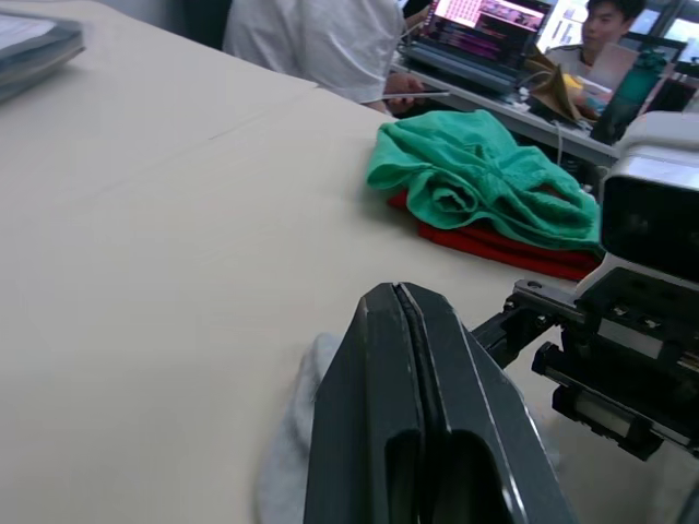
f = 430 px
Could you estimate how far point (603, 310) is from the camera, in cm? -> It's 14.5 centimeters away.
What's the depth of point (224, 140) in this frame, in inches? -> Its depth is about 15.5 inches.
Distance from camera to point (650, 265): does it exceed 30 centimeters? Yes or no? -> no
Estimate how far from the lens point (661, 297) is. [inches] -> I'd say 5.4 inches.
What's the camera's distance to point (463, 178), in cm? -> Around 34.5 centimeters.
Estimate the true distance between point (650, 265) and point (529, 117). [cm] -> Best guess: 122.3 centimeters.
